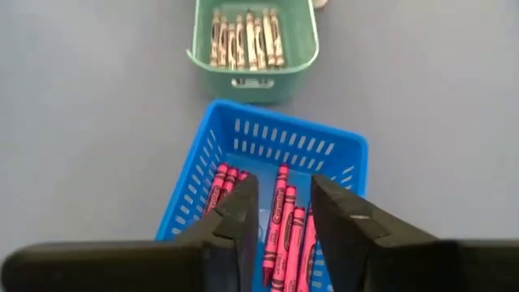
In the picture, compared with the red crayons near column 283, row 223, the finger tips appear higher.
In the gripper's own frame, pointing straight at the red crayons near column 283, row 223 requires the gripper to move down.
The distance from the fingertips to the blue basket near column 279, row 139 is 3.6 in.
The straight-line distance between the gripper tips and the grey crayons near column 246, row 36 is 8.4 in.
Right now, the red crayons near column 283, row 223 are 3.9 in from the gripper tips.
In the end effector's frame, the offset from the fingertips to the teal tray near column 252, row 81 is 0.6 in left, 1.2 in up and 4.7 in forward.
